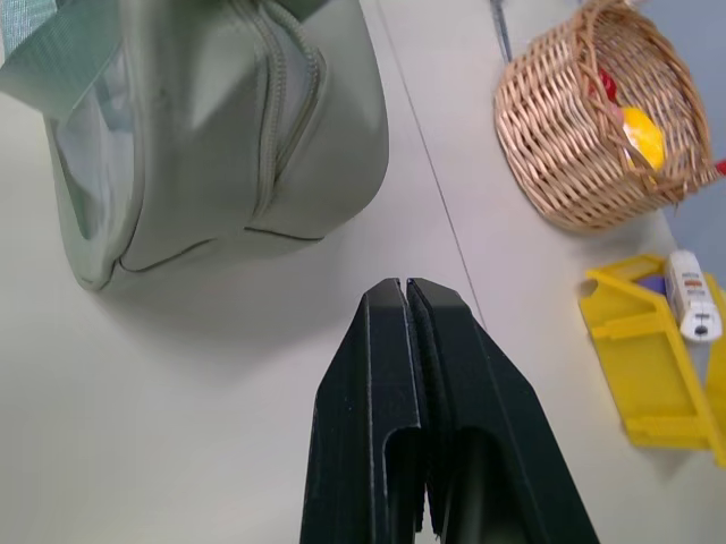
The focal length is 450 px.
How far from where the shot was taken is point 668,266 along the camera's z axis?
1.304 feet

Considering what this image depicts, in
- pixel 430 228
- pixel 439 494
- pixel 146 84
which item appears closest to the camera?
pixel 439 494

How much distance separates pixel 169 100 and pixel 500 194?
0.335 meters

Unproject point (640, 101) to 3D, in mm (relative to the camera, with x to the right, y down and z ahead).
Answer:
(300, -179, 466)

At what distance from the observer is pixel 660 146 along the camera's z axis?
0.432m

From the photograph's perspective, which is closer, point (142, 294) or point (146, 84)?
point (146, 84)

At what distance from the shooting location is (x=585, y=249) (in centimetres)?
44.1

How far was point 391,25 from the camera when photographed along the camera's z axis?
383 millimetres

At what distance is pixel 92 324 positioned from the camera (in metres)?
0.210

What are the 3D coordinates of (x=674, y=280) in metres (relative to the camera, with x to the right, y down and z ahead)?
(0.272, 0.008, 0.378)

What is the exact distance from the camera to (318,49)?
0.129 metres

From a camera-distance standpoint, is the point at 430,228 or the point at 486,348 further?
the point at 430,228

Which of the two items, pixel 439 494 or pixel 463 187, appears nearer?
pixel 439 494

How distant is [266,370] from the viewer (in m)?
0.245

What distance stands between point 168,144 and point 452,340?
0.297 ft

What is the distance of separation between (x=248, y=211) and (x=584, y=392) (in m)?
0.352

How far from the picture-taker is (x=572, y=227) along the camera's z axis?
1.377 feet

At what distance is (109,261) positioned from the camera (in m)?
0.172

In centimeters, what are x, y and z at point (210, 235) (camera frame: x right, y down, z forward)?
(-5.0, -1.3, 15.6)

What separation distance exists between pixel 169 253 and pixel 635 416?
1.321ft

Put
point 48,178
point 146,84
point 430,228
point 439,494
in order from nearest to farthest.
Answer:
point 439,494 → point 146,84 → point 48,178 → point 430,228

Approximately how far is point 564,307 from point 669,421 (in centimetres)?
11.9

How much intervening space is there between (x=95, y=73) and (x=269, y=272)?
0.474 ft
